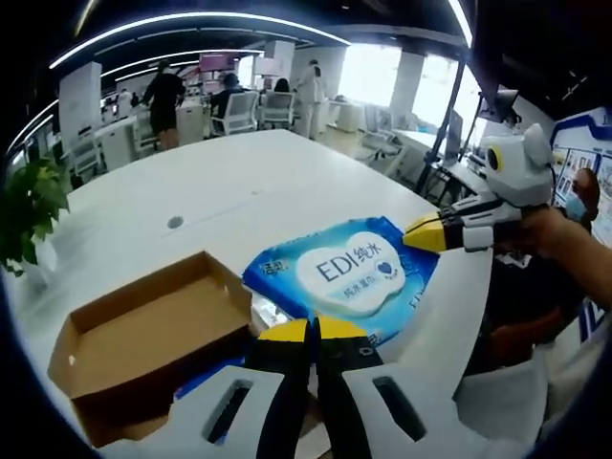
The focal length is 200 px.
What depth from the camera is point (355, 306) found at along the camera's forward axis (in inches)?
5.32

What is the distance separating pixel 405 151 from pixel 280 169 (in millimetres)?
2156

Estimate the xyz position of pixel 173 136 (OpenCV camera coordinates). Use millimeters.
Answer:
(-1791, -1174, 1935)

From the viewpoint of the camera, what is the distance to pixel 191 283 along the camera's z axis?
259 mm

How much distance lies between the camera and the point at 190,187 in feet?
1.58

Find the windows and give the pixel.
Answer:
(378,72)

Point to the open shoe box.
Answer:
(143, 335)

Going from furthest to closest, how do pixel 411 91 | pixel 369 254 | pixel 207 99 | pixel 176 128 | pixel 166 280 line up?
pixel 411 91 > pixel 207 99 > pixel 176 128 > pixel 166 280 > pixel 369 254

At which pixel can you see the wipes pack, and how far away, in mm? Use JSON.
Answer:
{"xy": [349, 273], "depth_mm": 158}

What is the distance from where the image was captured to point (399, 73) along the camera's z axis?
334.4cm

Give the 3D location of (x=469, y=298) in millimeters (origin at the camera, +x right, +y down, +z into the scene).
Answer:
(339, 154, 320)

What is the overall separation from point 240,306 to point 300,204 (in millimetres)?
333

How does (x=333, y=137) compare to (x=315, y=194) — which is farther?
(x=333, y=137)

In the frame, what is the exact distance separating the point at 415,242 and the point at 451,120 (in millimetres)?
781

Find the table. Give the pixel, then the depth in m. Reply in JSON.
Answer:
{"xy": [239, 182], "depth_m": 0.532}

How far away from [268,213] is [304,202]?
0.10 meters

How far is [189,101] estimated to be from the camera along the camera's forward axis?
2.29 m

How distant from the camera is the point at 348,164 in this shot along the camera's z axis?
0.74 m

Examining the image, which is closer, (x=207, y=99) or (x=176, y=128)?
(x=176, y=128)

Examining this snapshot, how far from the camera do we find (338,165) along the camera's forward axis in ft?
2.35

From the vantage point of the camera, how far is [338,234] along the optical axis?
0.629 feet
